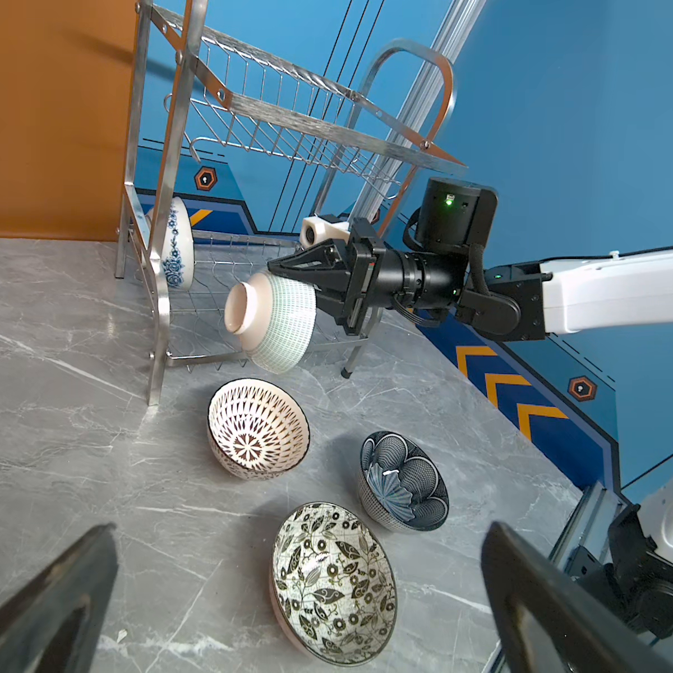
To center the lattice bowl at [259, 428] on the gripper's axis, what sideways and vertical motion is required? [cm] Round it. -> To line the gripper up with the lattice bowl at [259, 428] in its own frame, it should move 5 cm left and 21 cm down.
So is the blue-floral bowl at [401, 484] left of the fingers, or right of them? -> Pretty sure it's right.
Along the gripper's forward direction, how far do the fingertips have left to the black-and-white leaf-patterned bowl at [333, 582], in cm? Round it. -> About 15 cm, forward only.
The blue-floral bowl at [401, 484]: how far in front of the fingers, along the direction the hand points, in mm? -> 273 mm.
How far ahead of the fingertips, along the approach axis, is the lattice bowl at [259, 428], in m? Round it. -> 0.28 m from the fingertips.
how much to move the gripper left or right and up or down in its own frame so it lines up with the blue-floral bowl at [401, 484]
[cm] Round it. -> To center the blue-floral bowl at [401, 484] on the tool axis, the gripper moves 12 cm right and 28 cm down.
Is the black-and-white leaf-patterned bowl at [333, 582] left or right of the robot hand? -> That's right.
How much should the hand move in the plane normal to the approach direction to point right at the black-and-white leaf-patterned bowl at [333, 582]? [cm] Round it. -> The gripper should go 3 cm right and 27 cm down.
